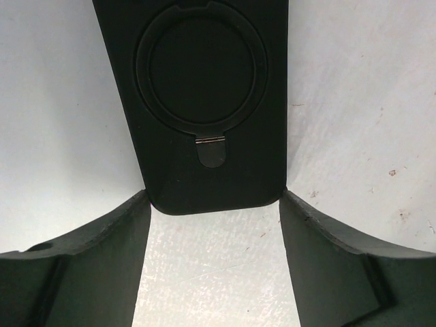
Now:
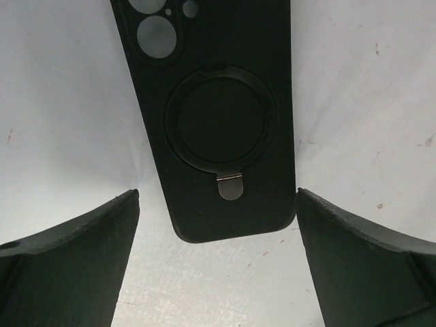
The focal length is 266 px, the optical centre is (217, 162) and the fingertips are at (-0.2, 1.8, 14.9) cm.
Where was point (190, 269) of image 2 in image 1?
[184, 255]
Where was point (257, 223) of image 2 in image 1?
[242, 197]
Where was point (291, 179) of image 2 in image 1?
[282, 146]
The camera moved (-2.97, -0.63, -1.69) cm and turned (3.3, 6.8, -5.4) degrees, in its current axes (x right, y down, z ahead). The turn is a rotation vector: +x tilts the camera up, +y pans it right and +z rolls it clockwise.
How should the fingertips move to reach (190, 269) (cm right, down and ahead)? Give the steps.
Same point in image 1: (184, 255)
Lens distortion: small
Without the rotation = (184, 255) rotated by (-3.3, -6.8, 5.4) degrees = (140, 270)
Disparity in x = 140 - 190 = -50 px
Pixels from centre = 140 - 217 = -77 px
Depth = (focal length · move right - pixels from centre · move ahead) / disparity = (266 · (-2.97) - (-77) · (-1.69)) / (-50) = (-790.02 - 130.13) / (-50) = -920.15 / (-50) = 18.4 cm
Right of the camera = (x - centre x) · depth / focal length = (190 - 217) · 18.4 / 266 = -1.9 cm
Down from the camera = (y - centre y) · depth / focal length = (269 - 162) · 18.4 / 266 = 7.4 cm
Offset = (right, down, depth) - fingertips = (-1.9, 7.4, 18.4) - (-0.2, 1.8, 14.9) = (-1.7, 5.6, 3.5) cm
Between the fingers? no
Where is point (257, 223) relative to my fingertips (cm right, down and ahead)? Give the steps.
Same point in image 1: (242, 197)
Lens distortion: small
Without the rotation = (242, 197) rotated by (-3.3, -6.8, 5.4) degrees = (206, 213)
Disparity in x = 206 - 257 = -51 px
Pixels from centre = 206 - 217 = -11 px
Depth = (focal length · move right - pixels from centre · move ahead) / disparity = (266 · (-2.97) - (-11) · (-1.69)) / (-51) = (-790.02 - 18.59) / (-51) = -808.61 / (-51) = 15.9 cm
Right of the camera = (x - centre x) · depth / focal length = (257 - 217) · 15.9 / 266 = 2.4 cm
Down from the camera = (y - centre y) · depth / focal length = (223 - 162) · 15.9 / 266 = 3.6 cm
Offset = (right, down, depth) - fingertips = (2.4, 3.6, 15.9) - (-0.2, 1.8, 14.9) = (2.6, 1.8, 1.0) cm
Between the fingers? no
